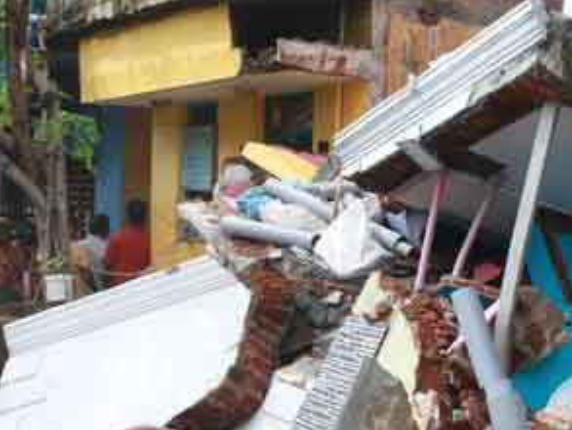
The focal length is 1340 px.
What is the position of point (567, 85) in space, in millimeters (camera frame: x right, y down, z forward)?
(1276, -589, 6038)

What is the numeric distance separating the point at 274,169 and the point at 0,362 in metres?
4.28

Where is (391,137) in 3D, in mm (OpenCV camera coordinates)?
(564, -411, 7147)

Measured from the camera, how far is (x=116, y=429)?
307 inches

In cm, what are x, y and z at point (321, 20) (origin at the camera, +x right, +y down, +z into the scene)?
(37, -202, 1406)

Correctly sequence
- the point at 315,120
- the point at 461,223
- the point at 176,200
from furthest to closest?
the point at 176,200, the point at 315,120, the point at 461,223

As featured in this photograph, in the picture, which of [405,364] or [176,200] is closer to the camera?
[405,364]

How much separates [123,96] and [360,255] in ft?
30.1

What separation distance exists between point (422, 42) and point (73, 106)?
734 centimetres

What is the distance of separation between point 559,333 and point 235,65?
7.74 meters

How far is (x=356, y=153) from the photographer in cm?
755

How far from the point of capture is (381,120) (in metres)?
7.33

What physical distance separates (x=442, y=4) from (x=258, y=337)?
6.68 m

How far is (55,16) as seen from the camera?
1691 cm

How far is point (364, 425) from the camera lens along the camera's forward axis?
4.67 m

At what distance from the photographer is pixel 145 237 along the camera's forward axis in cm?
1333

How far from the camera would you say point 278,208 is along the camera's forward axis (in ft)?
29.7

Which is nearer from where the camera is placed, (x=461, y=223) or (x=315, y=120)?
(x=461, y=223)

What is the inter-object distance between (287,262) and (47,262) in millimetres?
4817

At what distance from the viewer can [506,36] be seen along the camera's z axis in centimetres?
620

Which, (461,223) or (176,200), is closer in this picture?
(461,223)

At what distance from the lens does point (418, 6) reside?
1348cm

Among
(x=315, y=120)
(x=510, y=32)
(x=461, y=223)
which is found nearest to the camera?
(x=510, y=32)
